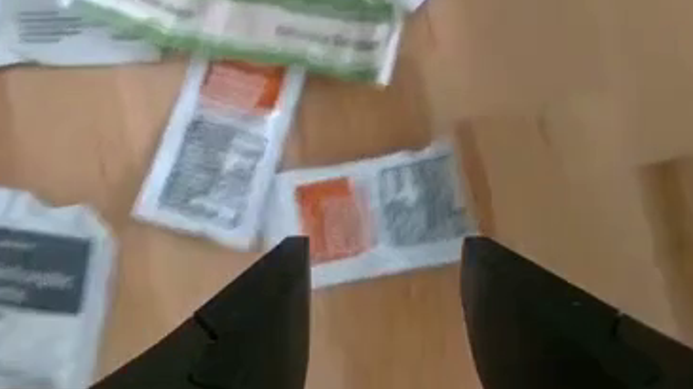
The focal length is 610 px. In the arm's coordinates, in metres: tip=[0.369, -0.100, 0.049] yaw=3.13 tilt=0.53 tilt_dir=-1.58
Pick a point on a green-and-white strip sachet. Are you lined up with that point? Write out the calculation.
Green-and-white strip sachet: pixel (255, 4)
Where the gripper would land: (376, 259)
Gap right in the image ≈ -0.033 m
Gap up in the image ≈ 0.069 m
Image right, in the arm's axes = (cos(yaw), sin(yaw)) = (cos(3.13), sin(3.13)) = (-1.000, 0.012)
Image up, in the arm's axes = (-sin(yaw), cos(yaw)) = (-0.012, -1.000)
Move = gap right * image right + gap up * image up = -0.033 * (-1.000, 0.012) + 0.069 * (-0.012, -1.000) = (0.032, -0.069) m
Goal = tip + move = (0.369, -0.100) + (0.032, -0.069) = (0.401, -0.169) m
Distance to move = sqrt(0.032^2 + (-0.069)^2) = 0.076 m
Lined up (within 0.02 m)? 0.076 >= 0.02, so no
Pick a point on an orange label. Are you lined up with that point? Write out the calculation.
Orange label: pixel (331, 207)
Where the gripper would land: (376, 259)
Gap right in the image ≈ -0.012 m
Gap up in the image ≈ 0.014 m
Image right, in the arm's axes = (cos(yaw), sin(yaw)) = (cos(3.13), sin(3.13)) = (-1.000, 0.012)
Image up, in the arm's axes = (-sin(yaw), cos(yaw)) = (-0.012, -1.000)
Move = gap right * image right + gap up * image up = -0.012 * (-1.000, 0.012) + 0.014 * (-0.012, -1.000) = (0.012, -0.014) m
Goal = tip + move = (0.369, -0.100) + (0.012, -0.014) = (0.381, -0.114) m
Distance to move = sqrt(0.012^2 + (-0.014)^2) = 0.018 m
Lined up (within 0.02 m)? 0.018 < 0.02, so yes
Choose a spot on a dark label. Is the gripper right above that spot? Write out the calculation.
Dark label: pixel (18, 268)
Where the gripper would land: (376, 259)
Gap right in the image ≈ -0.093 m
Gap up in the image ≈ -0.003 m
Image right, in the arm's axes = (cos(yaw), sin(yaw)) = (cos(3.13), sin(3.13)) = (-1.000, 0.012)
Image up, in the arm's axes = (-sin(yaw), cos(yaw)) = (-0.012, -1.000)
Move = gap right * image right + gap up * image up = -0.093 * (-1.000, 0.012) + (-0.003) * (-0.012, -1.000) = (0.093, 0.002) m
Goal = tip + move = (0.369, -0.100) + (0.093, 0.002) = (0.462, -0.098) m
Distance to move = sqrt(0.093^2 + 0.002^2) = 0.093 m
Lined up (within 0.02 m)? 0.093 >= 0.02, so no
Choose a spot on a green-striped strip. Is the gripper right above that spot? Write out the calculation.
Green-striped strip: pixel (306, 0)
Where the gripper would land: (376, 259)
Gap right in the image ≈ -0.019 m
Gap up in the image ≈ 0.070 m
Image right, in the arm's axes = (cos(yaw), sin(yaw)) = (cos(3.13), sin(3.13)) = (-1.000, 0.012)
Image up, in the arm's axes = (-sin(yaw), cos(yaw)) = (-0.012, -1.000)
Move = gap right * image right + gap up * image up = -0.019 * (-1.000, 0.012) + 0.070 * (-0.012, -1.000) = (0.018, -0.070) m
Goal = tip + move = (0.369, -0.100) + (0.018, -0.070) = (0.387, -0.170) m
Distance to move = sqrt(0.018^2 + (-0.070)^2) = 0.072 m
Lined up (within 0.02 m)? 0.072 >= 0.02, so no
